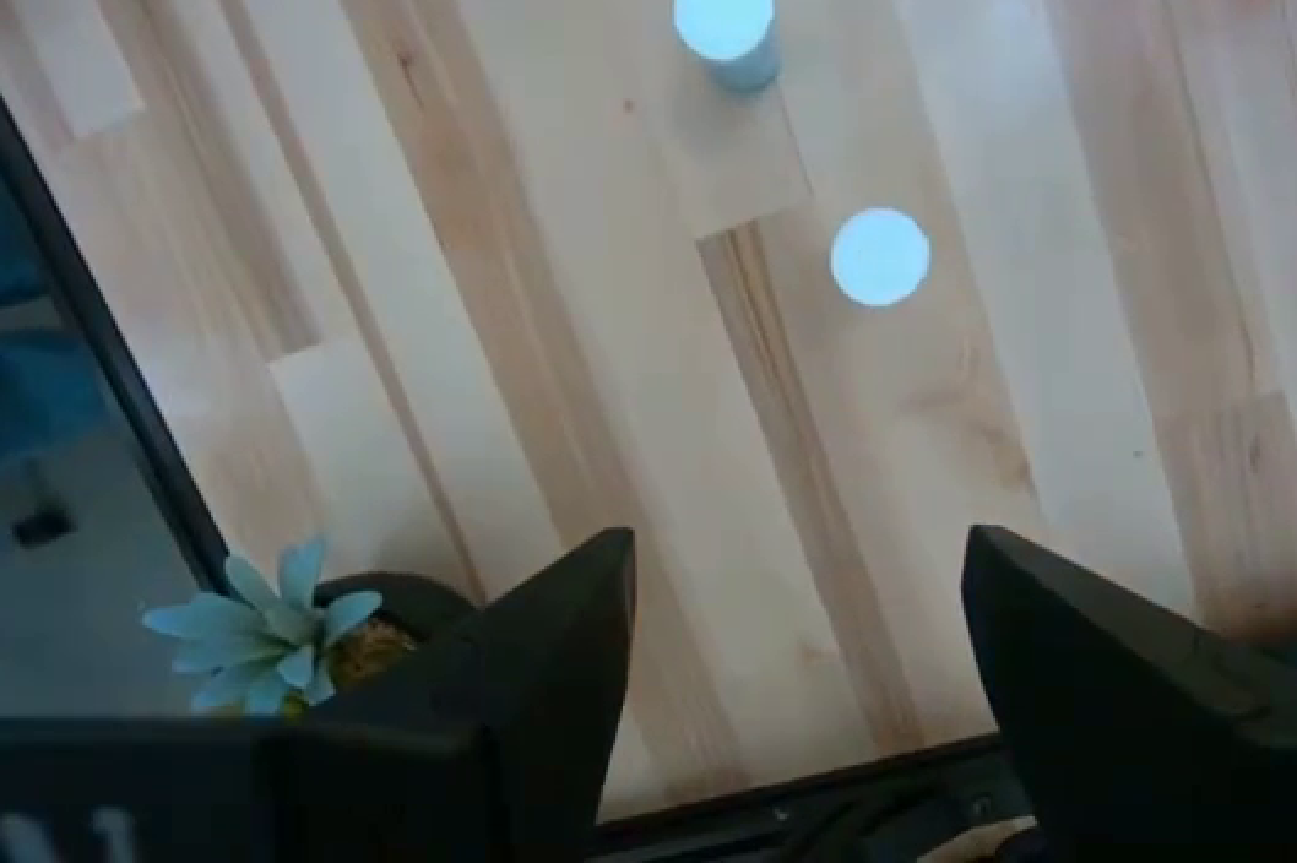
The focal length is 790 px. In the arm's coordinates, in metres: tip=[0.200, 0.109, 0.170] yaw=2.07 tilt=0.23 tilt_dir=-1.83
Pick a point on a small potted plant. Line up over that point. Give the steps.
Small potted plant: pixel (288, 643)
Going straight down, the gripper lands at: (852, 384)
Offset right in the image: about -0.167 m
Offset up in the image: about -0.072 m
Image right, in the arm's axes = (cos(yaw), sin(yaw)) = (cos(2.07), sin(2.07)) = (-0.479, 0.878)
Image up, in the arm's axes = (-sin(yaw), cos(yaw)) = (-0.878, -0.479)
Move = offset right * image right + offset up * image up = -0.167 * (-0.479, 0.878) + (-0.072) * (-0.878, -0.479) = (0.143, -0.112) m
Target = tip + move = (0.200, 0.109) + (0.143, -0.112) = (0.343, -0.003) m
Length of the move = sqrt(0.143^2 + (-0.112)^2) = 0.182 m
Lined up to begin with (within 0.02 m)? 0.182 >= 0.02, so no
